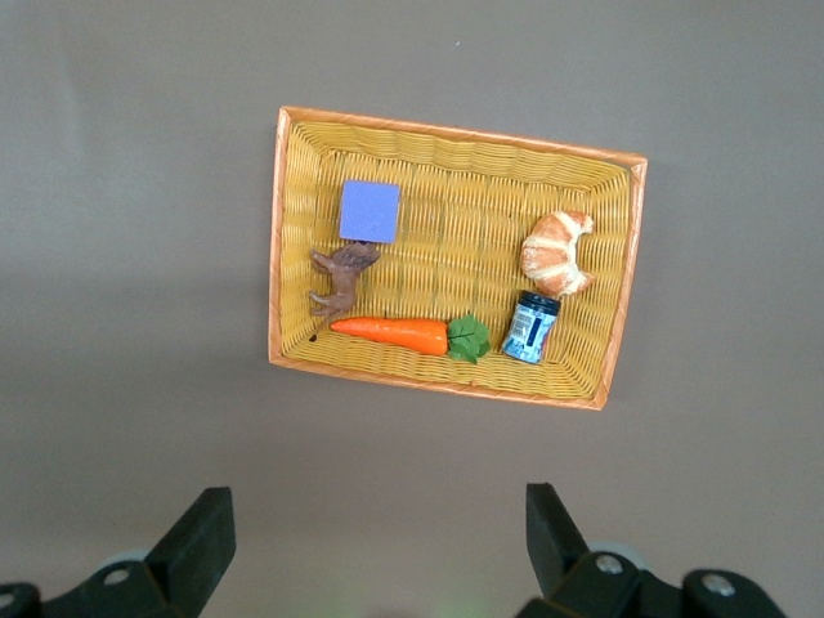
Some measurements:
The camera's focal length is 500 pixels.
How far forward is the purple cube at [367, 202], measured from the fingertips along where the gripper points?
around 0.382m
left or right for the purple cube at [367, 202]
left
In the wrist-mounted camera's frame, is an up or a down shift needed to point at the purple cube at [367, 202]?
up
